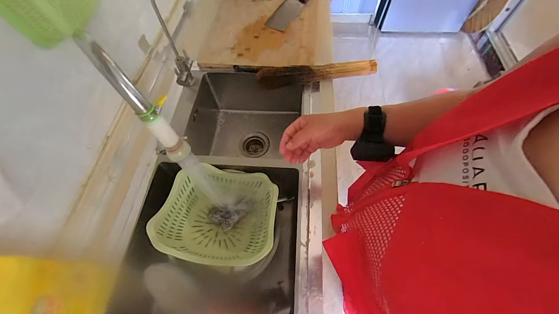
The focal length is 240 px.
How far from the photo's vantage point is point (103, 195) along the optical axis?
24.14 inches

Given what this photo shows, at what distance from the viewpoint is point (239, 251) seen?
534 millimetres

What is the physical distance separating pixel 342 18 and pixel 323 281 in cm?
224.0

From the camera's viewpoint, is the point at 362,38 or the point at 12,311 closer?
the point at 12,311

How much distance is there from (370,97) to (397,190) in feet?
6.07

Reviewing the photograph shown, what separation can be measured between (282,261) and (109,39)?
805 millimetres

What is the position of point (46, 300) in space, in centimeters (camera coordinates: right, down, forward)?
(-37.8, 23.4, 38.9)

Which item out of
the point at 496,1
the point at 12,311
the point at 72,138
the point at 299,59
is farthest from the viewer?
the point at 496,1

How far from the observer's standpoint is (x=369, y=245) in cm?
32.4

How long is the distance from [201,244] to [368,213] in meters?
0.37

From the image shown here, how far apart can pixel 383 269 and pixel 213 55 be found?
0.80 meters

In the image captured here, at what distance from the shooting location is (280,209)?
0.76 m

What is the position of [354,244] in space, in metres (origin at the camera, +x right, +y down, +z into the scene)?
(0.113, 0.133, 0.361)

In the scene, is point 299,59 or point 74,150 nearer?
point 74,150

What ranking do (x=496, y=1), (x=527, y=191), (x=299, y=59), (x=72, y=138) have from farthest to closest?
(x=496, y=1) → (x=299, y=59) → (x=72, y=138) → (x=527, y=191)

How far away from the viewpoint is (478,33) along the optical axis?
2.01 metres

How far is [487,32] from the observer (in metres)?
2.05

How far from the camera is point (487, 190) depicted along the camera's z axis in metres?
0.21

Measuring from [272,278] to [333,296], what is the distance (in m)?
0.23

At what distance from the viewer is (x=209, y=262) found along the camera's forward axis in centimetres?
45.1

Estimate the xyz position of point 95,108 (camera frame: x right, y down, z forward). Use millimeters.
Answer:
(-442, -116, 573)

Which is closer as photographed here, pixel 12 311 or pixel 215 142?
pixel 12 311

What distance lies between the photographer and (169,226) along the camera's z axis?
0.53 meters
